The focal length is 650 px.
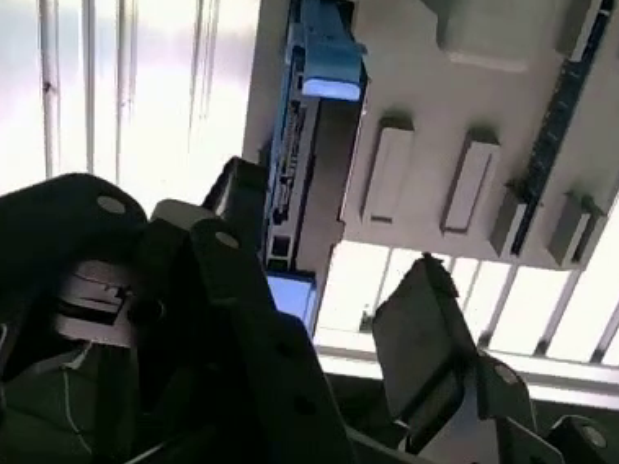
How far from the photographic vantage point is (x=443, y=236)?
37.3 cm

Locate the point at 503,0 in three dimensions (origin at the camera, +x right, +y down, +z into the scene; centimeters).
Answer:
(5.6, -6.6, 19.2)

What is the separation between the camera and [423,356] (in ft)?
0.43

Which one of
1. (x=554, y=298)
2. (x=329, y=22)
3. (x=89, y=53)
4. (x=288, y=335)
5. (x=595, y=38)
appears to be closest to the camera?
(x=288, y=335)

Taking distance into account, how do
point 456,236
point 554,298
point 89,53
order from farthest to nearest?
1. point 554,298
2. point 456,236
3. point 89,53

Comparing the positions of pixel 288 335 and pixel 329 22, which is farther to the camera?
pixel 329 22

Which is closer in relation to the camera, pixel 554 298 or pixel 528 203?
pixel 528 203

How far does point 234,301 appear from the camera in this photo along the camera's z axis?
95mm

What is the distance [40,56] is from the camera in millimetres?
342

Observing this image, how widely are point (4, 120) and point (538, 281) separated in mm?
330

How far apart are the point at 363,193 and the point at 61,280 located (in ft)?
0.92

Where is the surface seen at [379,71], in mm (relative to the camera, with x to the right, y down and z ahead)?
(36, -81, 338)

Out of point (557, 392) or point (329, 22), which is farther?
point (557, 392)

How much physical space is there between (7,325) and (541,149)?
31.8 centimetres

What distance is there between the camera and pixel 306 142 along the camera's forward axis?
20.1 centimetres

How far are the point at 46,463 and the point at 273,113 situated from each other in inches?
58.18

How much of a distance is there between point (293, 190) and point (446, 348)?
9.6cm

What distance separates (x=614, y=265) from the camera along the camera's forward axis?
403 mm

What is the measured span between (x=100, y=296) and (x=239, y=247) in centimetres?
2.5

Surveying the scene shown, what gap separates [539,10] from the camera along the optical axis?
0.19 meters

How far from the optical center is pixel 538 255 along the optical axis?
0.39 m

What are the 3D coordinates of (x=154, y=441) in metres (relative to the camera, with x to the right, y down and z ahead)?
(-0.022, 0.030, 0.089)

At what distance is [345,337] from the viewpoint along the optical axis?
1.398ft
